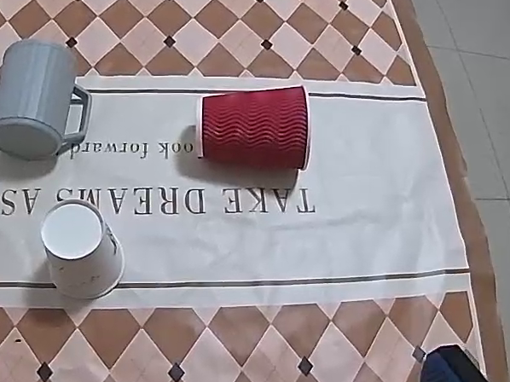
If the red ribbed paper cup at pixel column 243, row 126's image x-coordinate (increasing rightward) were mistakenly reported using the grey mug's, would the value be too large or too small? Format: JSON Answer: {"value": "too small"}
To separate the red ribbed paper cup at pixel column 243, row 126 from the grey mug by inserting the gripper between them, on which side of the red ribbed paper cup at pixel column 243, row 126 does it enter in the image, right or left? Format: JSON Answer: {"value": "left"}
